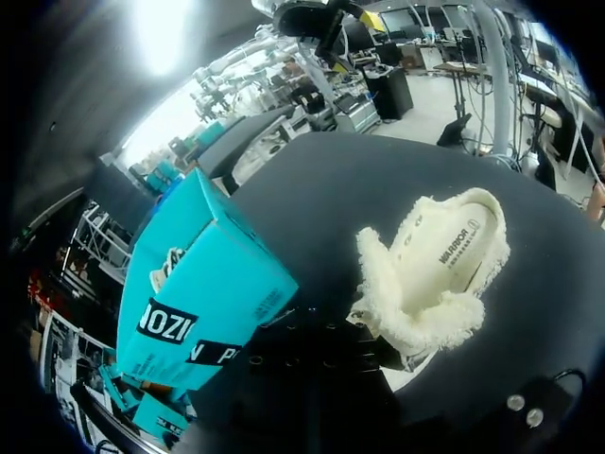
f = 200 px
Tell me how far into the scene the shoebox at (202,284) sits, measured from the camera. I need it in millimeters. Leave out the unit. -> 173
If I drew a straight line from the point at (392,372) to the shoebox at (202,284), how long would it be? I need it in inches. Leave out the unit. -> 8.4
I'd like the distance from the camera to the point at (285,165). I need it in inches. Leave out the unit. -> 20.6
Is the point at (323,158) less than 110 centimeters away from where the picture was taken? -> Yes
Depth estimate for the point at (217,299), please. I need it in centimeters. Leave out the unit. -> 19.1
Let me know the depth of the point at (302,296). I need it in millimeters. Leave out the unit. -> 265
